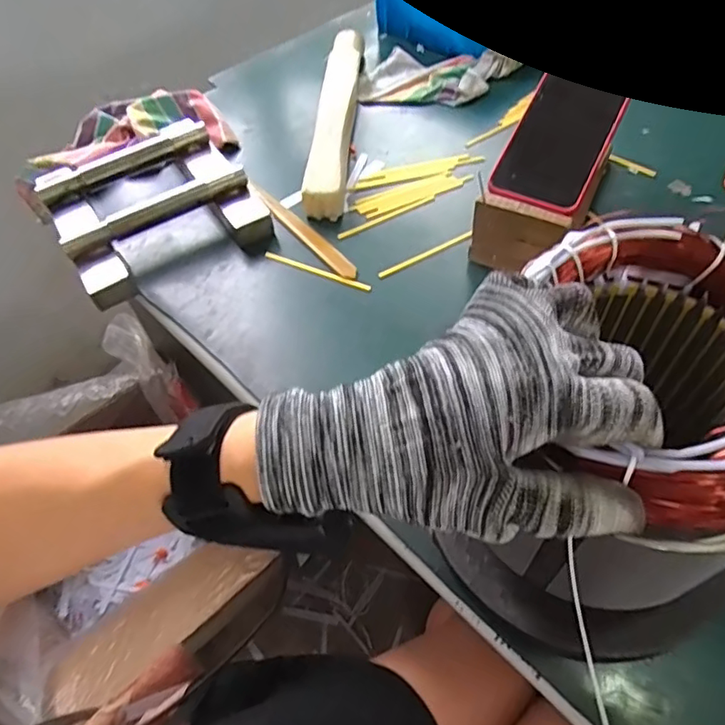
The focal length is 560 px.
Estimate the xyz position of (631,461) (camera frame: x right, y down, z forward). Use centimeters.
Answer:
(9.8, 3.6, 20.4)

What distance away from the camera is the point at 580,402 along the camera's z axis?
7.44 inches

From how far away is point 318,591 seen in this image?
3.429ft

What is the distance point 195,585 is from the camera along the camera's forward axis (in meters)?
0.725

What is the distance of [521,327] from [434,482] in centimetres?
6.6

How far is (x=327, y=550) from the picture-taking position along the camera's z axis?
1.054m

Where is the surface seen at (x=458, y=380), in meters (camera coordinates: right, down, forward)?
(0.034, 0.007, 0.201)

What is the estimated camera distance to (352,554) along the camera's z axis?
1066mm

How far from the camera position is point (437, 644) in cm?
53.0

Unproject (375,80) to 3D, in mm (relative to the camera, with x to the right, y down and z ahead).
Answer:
(16, -352, 699)

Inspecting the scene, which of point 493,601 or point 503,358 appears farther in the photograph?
point 493,601

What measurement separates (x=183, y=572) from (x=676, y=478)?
70.3 cm

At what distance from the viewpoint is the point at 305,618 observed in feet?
3.305

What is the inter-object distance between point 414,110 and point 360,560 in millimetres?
779

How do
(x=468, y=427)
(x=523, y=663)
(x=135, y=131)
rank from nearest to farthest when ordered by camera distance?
(x=468, y=427), (x=523, y=663), (x=135, y=131)

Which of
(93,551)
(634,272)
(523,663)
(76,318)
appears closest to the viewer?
(93,551)

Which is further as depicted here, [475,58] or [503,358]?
[475,58]

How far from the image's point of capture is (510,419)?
7.51 inches

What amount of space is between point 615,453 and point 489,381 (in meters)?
0.057

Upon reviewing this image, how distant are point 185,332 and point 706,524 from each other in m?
0.407

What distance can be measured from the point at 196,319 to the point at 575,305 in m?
0.355

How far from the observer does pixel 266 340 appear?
47.3 centimetres

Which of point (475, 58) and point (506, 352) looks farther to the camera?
point (475, 58)
